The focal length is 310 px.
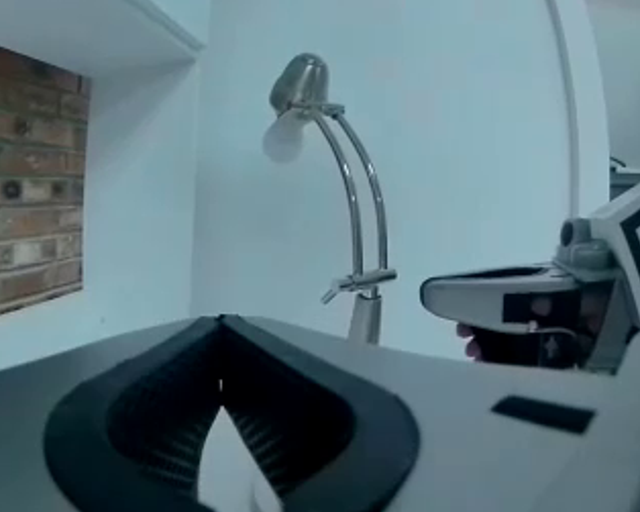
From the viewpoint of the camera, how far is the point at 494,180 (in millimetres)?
569

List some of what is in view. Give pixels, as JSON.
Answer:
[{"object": "lamp", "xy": [351, 174]}]

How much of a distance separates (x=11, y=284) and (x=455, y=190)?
81.0cm

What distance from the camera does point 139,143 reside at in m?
0.406

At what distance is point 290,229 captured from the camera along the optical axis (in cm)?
58.1

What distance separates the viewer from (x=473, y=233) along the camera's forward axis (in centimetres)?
59.3

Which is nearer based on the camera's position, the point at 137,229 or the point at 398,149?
the point at 137,229

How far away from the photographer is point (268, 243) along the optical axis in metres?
0.593

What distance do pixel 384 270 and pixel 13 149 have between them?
561 mm

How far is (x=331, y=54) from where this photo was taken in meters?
0.515

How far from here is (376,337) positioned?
0.858ft

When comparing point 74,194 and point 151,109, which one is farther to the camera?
point 74,194

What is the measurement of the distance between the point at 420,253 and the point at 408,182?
13.2 cm

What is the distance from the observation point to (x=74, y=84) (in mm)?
397

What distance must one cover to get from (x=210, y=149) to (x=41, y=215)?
1.177ft

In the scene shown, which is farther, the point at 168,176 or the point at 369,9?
the point at 369,9

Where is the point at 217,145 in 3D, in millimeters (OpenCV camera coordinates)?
(-196, -214, 558)

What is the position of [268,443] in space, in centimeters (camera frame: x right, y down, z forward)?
(-1.3, 6.0, 9.7)
